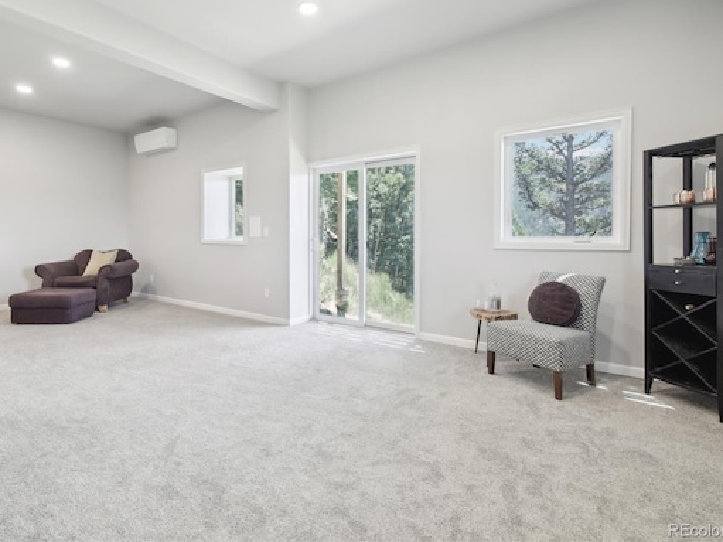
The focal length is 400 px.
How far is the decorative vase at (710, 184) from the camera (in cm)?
256.1
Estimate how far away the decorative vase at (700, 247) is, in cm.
265.0
